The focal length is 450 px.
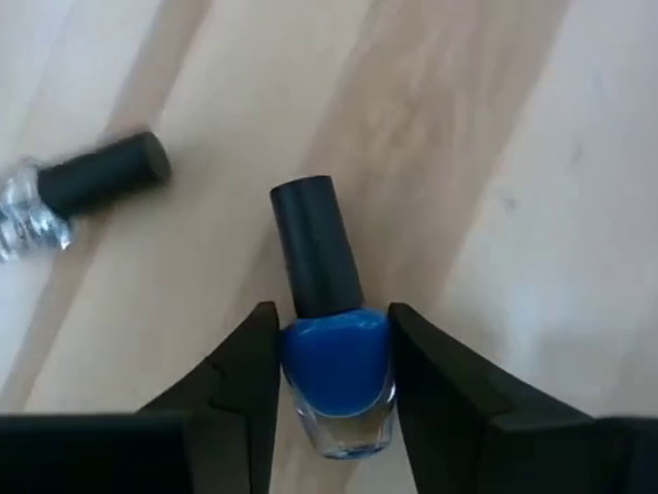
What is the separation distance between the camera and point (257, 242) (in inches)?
4.33

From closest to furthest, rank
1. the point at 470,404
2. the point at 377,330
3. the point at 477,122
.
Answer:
the point at 470,404, the point at 377,330, the point at 477,122

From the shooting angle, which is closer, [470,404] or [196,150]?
[470,404]

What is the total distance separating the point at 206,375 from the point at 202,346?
43mm

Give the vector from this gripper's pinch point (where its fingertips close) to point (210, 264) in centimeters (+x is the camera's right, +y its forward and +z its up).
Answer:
(-3.2, 0.1, 1.5)

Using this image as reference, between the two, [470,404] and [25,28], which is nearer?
[470,404]

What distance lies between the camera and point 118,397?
110mm

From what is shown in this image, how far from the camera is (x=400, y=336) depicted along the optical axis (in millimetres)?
91

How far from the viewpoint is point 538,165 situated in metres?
0.106

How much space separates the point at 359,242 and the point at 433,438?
48mm

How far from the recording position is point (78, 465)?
0.116 ft

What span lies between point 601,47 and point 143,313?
0.417ft

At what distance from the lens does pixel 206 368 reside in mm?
72

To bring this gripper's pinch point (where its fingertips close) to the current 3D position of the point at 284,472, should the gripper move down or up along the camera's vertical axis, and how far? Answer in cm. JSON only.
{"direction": "down", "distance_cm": 3.4}

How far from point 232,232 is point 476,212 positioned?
5.9cm

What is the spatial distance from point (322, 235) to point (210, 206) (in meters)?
0.038

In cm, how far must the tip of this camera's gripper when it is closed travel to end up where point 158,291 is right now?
4.7

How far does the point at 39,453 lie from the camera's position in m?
0.035

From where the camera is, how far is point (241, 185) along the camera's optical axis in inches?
4.38

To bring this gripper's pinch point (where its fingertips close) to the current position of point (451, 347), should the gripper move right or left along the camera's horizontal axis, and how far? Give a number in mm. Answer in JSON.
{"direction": "right", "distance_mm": 20}

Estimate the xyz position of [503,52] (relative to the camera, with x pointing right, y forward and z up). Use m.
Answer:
(0.041, 0.108, 0.046)

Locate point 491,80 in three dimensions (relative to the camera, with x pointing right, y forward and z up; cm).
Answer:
(3.8, 10.8, 3.9)

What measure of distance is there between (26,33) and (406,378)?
13.3 centimetres

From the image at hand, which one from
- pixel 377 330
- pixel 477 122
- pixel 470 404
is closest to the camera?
pixel 470 404

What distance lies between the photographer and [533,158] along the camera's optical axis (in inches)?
4.17

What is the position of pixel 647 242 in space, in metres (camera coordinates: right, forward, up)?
(0.069, 0.101, 0.001)

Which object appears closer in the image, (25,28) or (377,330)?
(377,330)
